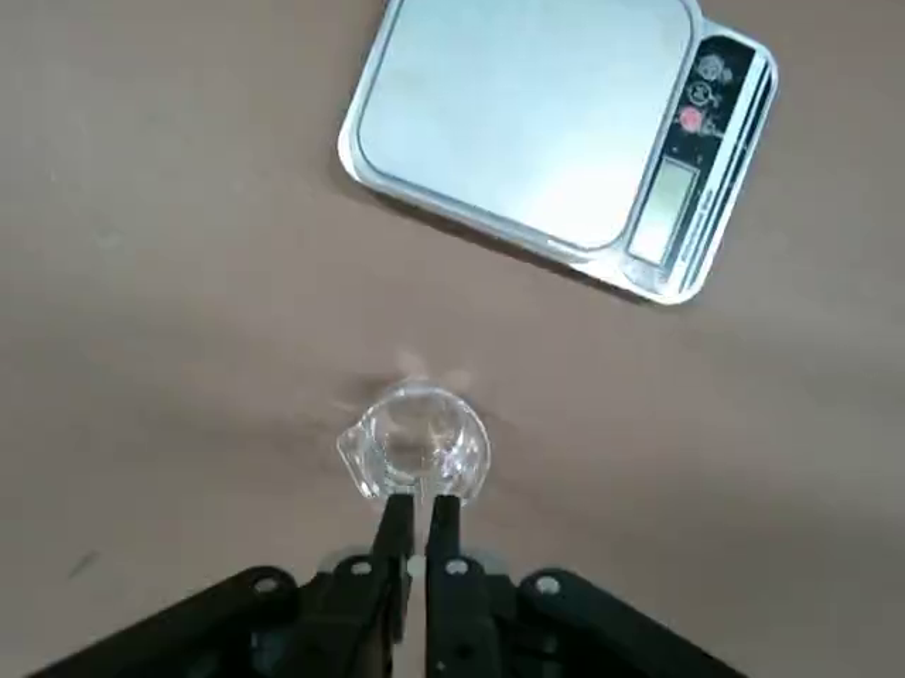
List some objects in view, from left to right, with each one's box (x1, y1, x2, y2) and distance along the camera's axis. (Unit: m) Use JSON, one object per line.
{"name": "clear glass beaker", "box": [337, 380, 491, 503], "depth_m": 0.269}
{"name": "silver digital scale", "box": [339, 0, 778, 304], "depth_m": 0.268}

